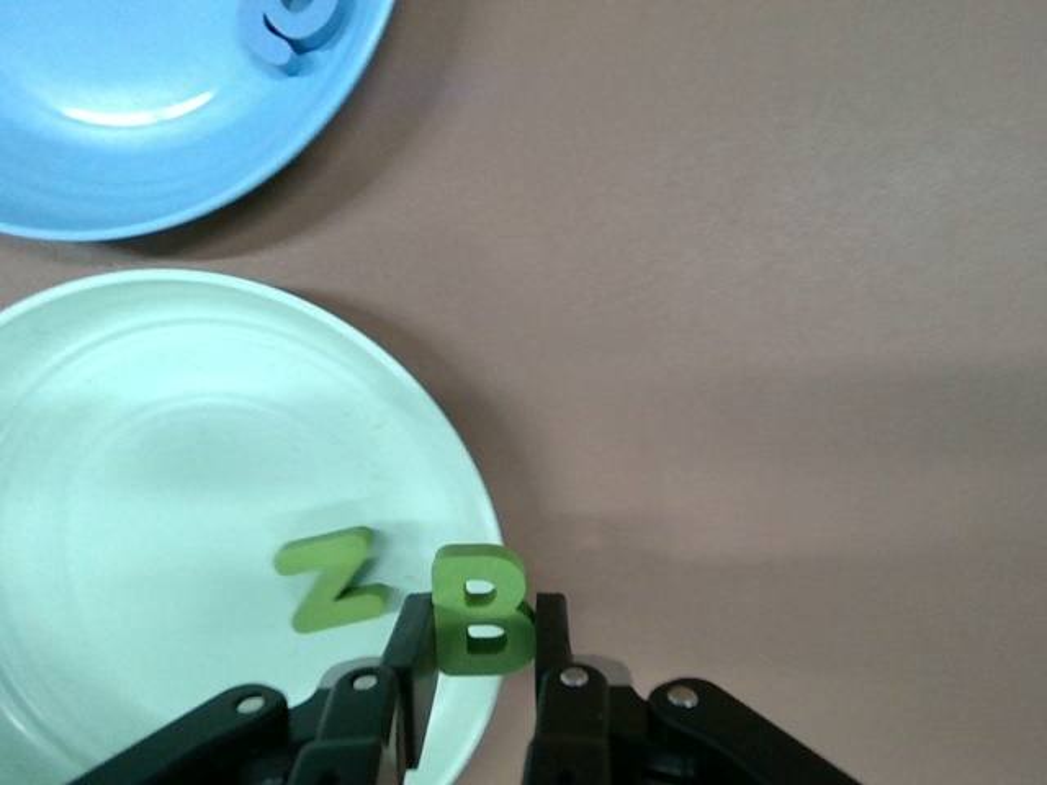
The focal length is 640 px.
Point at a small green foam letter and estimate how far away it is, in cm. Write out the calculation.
Position in the image: (336, 555)
Edges: (320, 534), (342, 623)
Span in pixels = √((342 - 320)² + (623 - 534)²) = 92 px
Actual span ≈ 3.0 cm
Depth = focal length × actual span / span in pixels = 640 × 3.0 / 92 = 20.9 cm
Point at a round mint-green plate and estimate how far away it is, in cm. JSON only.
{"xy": [198, 421], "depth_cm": 20.6}
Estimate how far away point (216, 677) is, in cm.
21.8
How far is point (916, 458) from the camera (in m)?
0.206
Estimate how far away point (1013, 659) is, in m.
0.212
